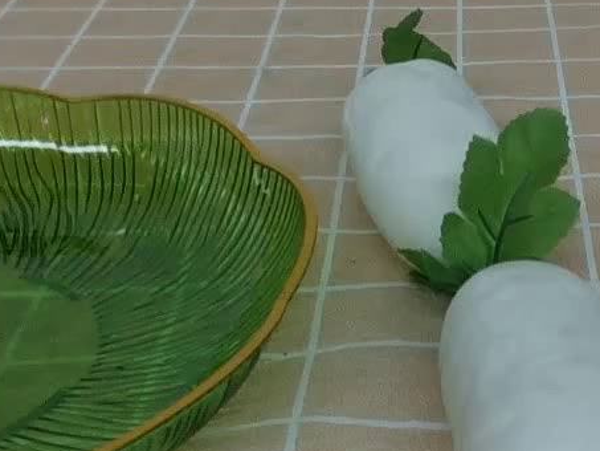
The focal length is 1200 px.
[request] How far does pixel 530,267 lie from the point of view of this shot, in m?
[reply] 0.331 metres.
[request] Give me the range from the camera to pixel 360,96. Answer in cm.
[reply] 45.2 centimetres.
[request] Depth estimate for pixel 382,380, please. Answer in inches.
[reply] 14.4 inches.
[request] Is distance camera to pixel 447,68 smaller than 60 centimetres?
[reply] Yes.
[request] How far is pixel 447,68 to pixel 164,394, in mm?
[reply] 168 millimetres.
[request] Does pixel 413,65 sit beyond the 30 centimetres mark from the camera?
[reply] Yes.
